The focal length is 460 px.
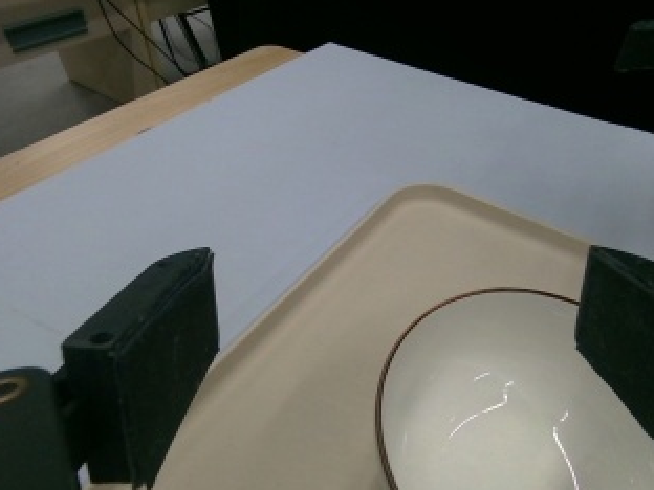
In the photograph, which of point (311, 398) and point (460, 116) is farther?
point (460, 116)

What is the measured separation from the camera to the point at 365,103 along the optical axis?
17.29 inches

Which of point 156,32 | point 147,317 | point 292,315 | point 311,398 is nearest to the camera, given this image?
point 147,317

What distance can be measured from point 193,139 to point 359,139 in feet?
0.462

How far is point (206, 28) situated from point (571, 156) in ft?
5.515

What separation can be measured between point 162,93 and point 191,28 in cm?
142.3

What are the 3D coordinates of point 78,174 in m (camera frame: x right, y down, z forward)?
(-0.188, -0.053, 0.350)

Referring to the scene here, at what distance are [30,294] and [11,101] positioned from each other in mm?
1758

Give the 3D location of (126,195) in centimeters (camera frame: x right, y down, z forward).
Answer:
(-14.4, -3.6, 33.2)

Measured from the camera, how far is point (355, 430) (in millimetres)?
204

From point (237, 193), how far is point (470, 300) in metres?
0.206

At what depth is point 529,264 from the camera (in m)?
0.280

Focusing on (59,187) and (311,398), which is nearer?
(311,398)

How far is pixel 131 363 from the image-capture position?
6.3 cm

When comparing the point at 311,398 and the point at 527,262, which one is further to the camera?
the point at 527,262

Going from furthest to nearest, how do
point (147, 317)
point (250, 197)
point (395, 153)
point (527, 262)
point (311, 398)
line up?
point (395, 153), point (250, 197), point (527, 262), point (311, 398), point (147, 317)

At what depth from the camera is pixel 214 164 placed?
0.362 m

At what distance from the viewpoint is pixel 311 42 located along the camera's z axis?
3.433 ft

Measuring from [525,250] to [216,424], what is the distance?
0.211m

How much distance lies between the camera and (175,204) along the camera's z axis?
0.326 meters

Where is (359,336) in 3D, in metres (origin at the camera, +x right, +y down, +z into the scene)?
(0.018, 0.048, 0.241)

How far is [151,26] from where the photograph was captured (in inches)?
57.58

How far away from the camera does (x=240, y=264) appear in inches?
11.13
